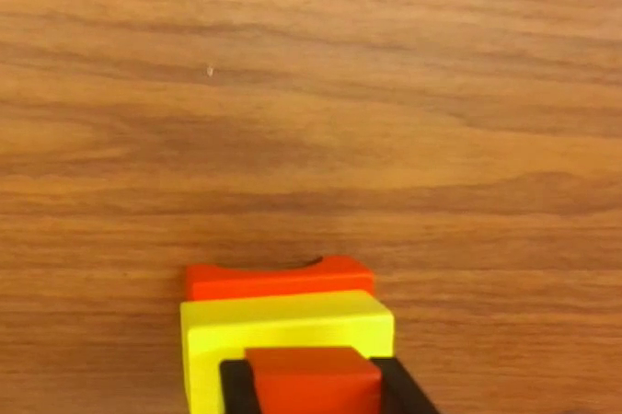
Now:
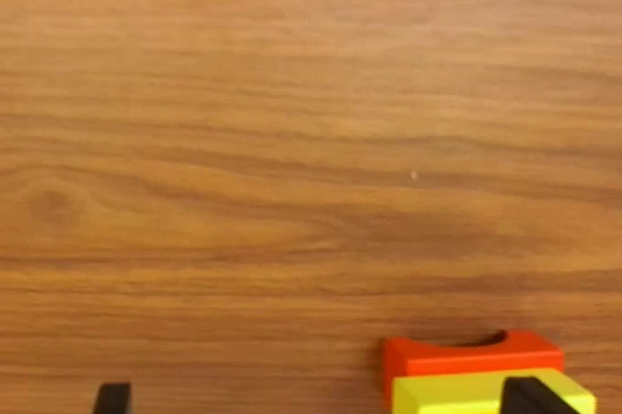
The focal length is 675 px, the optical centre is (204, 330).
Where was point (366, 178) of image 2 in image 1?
[153, 72]
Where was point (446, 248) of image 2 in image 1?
[253, 160]
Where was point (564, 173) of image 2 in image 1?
[381, 71]
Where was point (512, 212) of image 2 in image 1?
[324, 117]
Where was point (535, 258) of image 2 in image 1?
[353, 172]
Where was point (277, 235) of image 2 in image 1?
[53, 140]
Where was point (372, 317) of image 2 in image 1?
[173, 241]
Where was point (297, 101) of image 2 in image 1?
out of view
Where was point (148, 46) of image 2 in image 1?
out of view
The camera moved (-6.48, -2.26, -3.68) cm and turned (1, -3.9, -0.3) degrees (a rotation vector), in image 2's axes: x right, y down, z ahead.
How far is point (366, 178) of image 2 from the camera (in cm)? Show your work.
Match in image 1: (153, 72)
Lens distortion: small
Corrected for the turn = (153, 72) rotated by (-1, 3.9, 0.3) degrees = (201, 86)
Parallax in x = 201 - 366 = -165 px
Pixels from centre = 201 - 204 = -3 px
Depth = (focal length * move right - pixels from centre * move ahead) / parallax = (675 * (-6.48) - (-3) * (-3.68)) / (-165) = (-4374 - 11.04) / (-165) = -4385.04 / (-165) = 26.6 cm
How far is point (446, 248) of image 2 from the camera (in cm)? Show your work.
Match in image 1: (253, 160)
Lens distortion: small
Corrected for the turn = (253, 160) rotated by (-1, 3.9, 0.3) degrees = (300, 172)
Parallax in x = 300 - 446 = -146 px
Pixels from centre = 300 - 204 = 96 px
Depth = (focal length * move right - pixels from centre * move ahead) / parallax = (675 * (-6.48) - 96 * (-3.68)) / (-146) = (-4374 - (-353.28)) / (-146) = -4020.72 / (-146) = 27.5 cm
